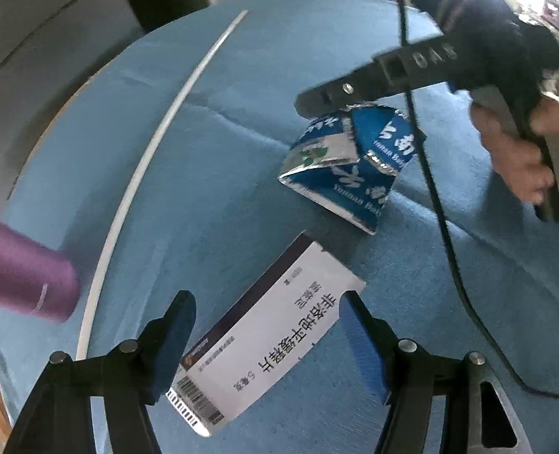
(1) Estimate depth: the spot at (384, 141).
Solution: ~12.5 cm
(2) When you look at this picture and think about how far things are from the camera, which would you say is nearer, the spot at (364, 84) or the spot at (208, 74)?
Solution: The spot at (364, 84)
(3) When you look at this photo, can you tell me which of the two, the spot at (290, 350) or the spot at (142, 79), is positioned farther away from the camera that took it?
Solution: The spot at (142, 79)
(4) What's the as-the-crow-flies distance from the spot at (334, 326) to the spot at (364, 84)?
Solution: ~12.7 cm
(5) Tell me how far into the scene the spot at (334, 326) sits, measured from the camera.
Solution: ~13.6 cm
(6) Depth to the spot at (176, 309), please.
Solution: ~9.1 cm
